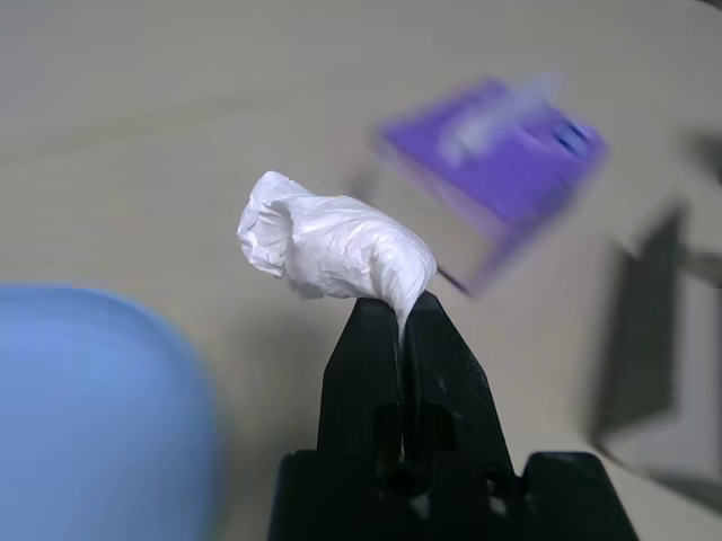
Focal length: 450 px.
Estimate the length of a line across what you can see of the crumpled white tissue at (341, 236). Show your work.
Actual span ≈ 3.2 cm
Edge pixels: (310, 299), (359, 201)
Apparent span = √((359 − 310)² + (299 − 201)²) = 110 px
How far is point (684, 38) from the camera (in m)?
0.531
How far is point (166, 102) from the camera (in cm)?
35.2
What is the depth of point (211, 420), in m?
0.196
